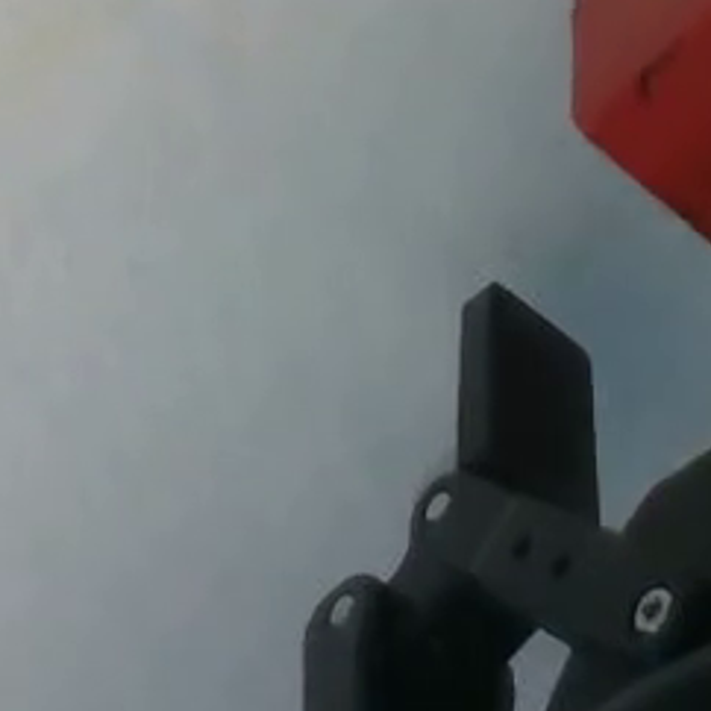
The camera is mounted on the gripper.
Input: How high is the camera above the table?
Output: The camera is at 10.4 inches.
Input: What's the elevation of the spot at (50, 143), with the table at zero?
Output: It's 0.0 inches up.
